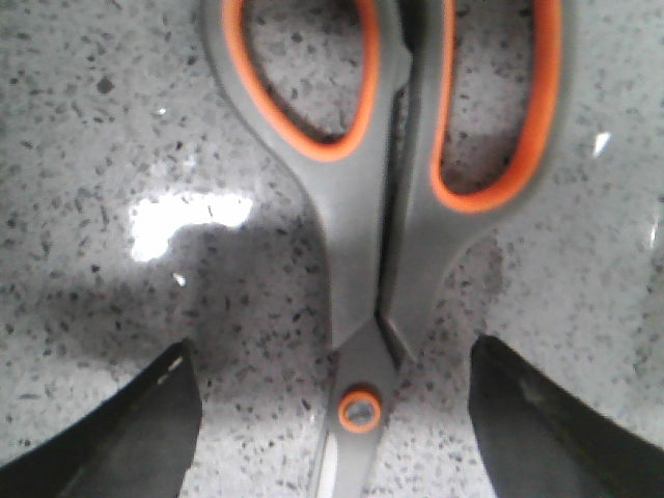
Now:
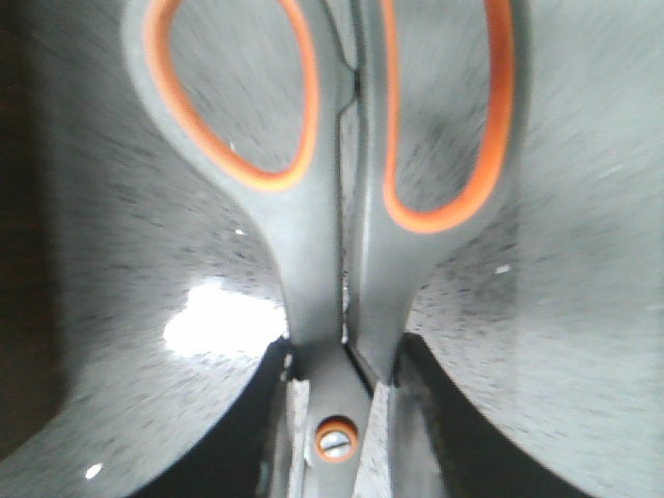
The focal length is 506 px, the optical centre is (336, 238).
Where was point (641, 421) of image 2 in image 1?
out of view
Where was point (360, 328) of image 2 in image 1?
moved
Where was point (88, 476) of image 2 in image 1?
out of view
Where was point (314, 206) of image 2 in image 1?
moved
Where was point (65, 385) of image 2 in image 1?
out of view
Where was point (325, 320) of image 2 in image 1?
moved
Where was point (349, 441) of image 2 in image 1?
moved
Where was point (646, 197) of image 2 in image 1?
out of view
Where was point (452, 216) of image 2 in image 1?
moved
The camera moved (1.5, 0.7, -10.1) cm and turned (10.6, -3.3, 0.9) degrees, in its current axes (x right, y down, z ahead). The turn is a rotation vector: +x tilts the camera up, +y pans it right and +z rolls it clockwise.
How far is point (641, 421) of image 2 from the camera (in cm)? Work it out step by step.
Same point in image 1: out of view, so can't triangulate
Estimated depth ≈ 22.9 cm
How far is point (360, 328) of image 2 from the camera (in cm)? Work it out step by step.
Same point in image 1: it moved, so can't triangulate
Estimated depth ≈ 10.9 cm
